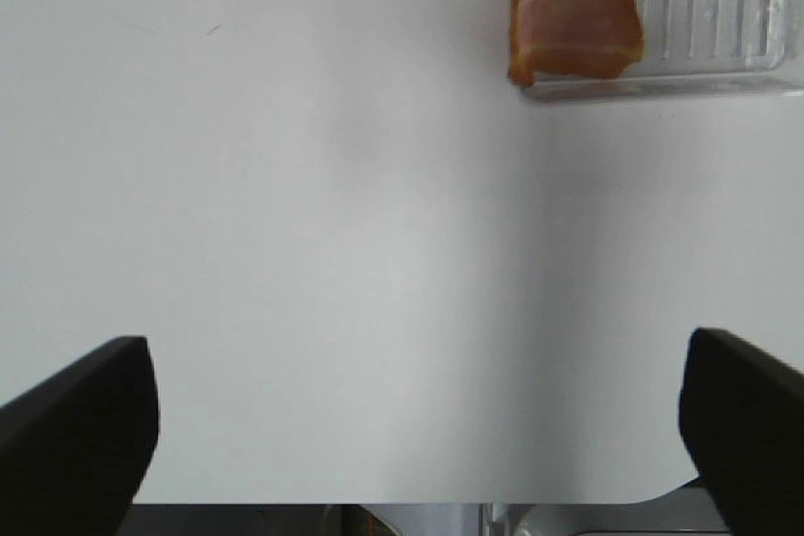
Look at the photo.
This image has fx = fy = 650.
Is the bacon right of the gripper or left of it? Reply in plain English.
I'm going with right.
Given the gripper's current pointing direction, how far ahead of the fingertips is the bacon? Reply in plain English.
0.204 m from the fingertips.
